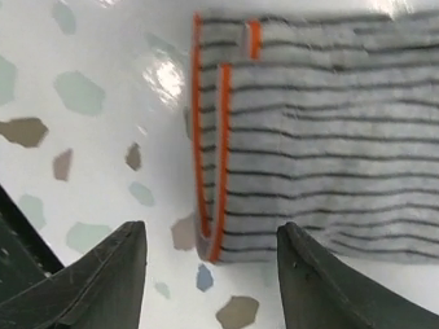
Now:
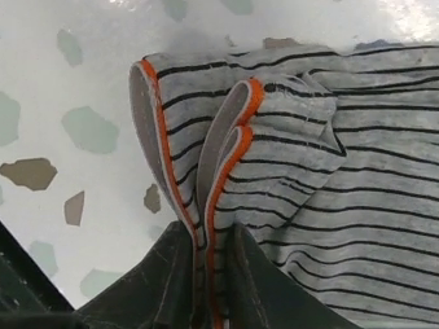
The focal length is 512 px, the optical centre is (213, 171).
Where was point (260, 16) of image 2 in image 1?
out of view
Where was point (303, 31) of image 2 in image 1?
[271, 10]
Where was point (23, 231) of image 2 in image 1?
[15, 185]
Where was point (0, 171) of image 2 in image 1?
out of view
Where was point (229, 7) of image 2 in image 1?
out of view
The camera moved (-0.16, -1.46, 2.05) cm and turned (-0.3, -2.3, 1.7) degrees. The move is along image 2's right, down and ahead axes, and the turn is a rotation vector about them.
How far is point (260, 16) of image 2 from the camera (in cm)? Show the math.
In image 1: out of view, so can't triangulate
Depth by eye ≈ 14.9 cm
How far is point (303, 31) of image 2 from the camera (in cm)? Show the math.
In image 1: (271, 10)
Lens distortion: small
Without the rotation = (271, 10) rotated by (0.3, 2.3, -1.7) degrees = (287, 4)
Disparity in y = 4 − 31 = -27 px
Pixels from centre = 4 − 171 = -167 px
Depth = (focal length × move down − pixels from centre × move ahead) / disparity = (512 × (-1.46) − (-167) × 2.05) / (-27) = (-747.52 − (-342.35)) / (-27) = -405.17 / (-27) = 15.0 cm
